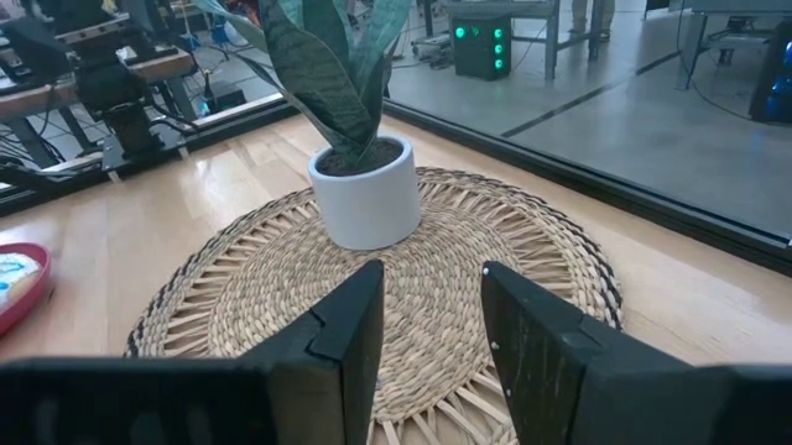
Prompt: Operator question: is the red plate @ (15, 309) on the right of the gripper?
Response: No

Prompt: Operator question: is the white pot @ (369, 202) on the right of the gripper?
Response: No

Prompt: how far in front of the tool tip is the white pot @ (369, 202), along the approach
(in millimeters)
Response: 228 mm

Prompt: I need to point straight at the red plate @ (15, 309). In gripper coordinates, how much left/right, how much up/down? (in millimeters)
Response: Left 354 mm, then down 145 mm

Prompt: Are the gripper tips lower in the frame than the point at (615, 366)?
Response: No

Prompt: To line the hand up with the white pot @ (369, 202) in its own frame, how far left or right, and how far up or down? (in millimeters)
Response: Left 33 mm, then down 50 mm

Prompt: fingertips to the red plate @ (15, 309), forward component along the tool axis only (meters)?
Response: 0.208 m

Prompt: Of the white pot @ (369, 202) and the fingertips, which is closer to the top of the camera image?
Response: The white pot @ (369, 202)

